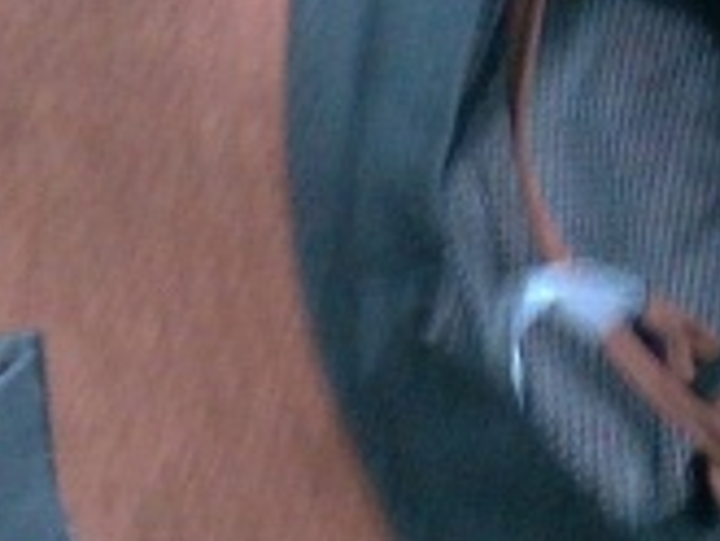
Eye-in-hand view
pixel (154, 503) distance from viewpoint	152 mm
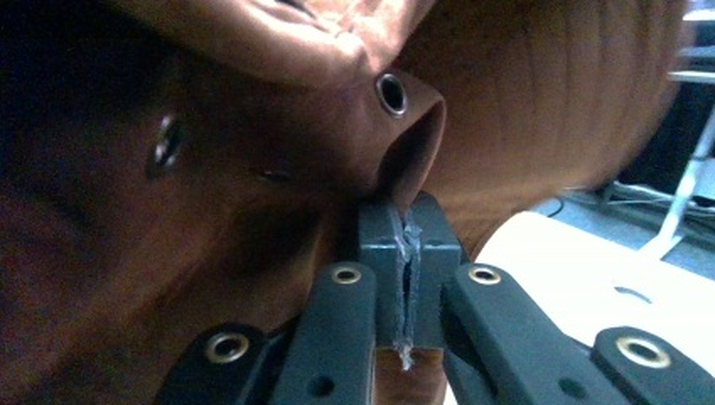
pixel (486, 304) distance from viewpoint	65 mm
